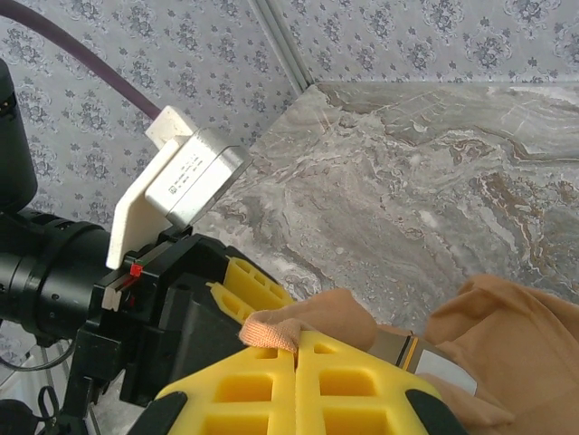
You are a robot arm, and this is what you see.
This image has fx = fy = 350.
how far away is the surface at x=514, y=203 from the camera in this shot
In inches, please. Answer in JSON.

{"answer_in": 15.0}

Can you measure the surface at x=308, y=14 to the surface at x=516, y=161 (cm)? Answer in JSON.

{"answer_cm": 49.6}

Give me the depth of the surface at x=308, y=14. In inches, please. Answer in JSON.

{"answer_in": 27.3}

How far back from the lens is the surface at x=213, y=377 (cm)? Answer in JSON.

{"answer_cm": 7.0}

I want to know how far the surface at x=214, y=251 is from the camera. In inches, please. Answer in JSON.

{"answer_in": 7.7}

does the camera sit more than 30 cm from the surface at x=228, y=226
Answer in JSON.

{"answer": true}

